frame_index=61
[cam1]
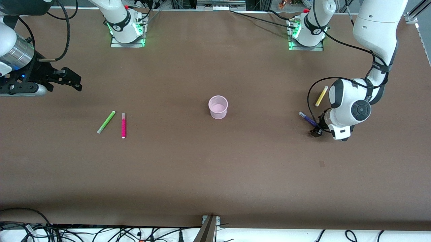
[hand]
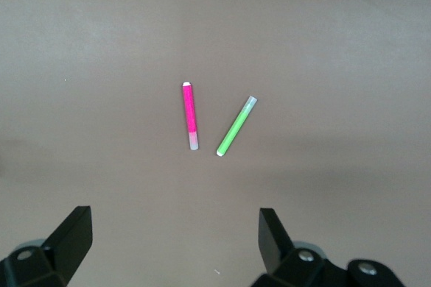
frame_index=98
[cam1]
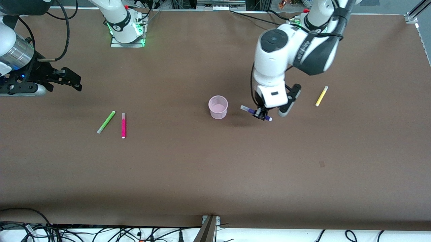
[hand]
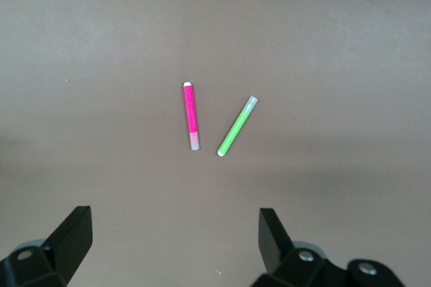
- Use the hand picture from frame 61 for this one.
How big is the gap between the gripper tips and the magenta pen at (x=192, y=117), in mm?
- 390 mm
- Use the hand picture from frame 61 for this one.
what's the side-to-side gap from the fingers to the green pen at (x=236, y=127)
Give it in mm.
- Right by 90 mm
